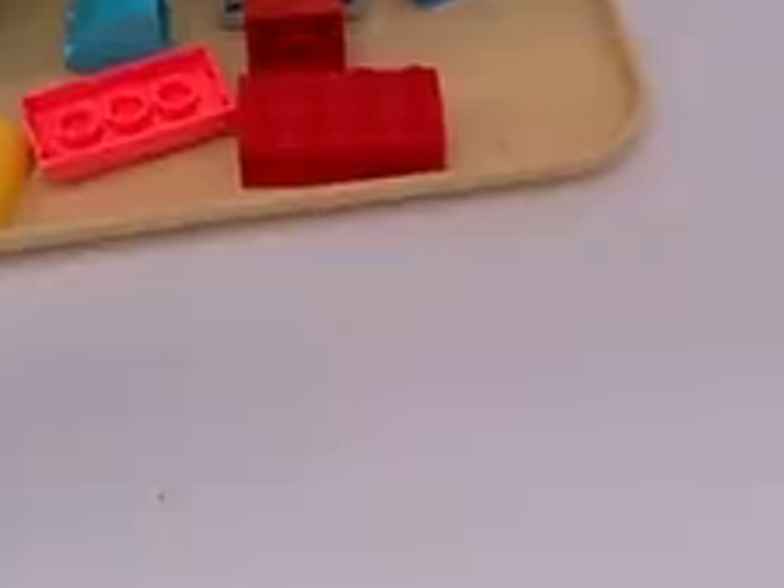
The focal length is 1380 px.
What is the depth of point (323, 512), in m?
0.378
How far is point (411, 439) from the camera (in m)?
0.391
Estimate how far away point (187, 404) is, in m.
0.396
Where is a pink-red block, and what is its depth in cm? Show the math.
Pixel: (96, 124)
Edges: (31, 144), (225, 84)
Size in pixels = √((225 - 31)² + (144 - 84)²) = 203 px
Physical size ≈ 6.4 cm
Distance = focal length · physical size / size in pixels = 1380 · 6.4 / 203 = 43.5 cm
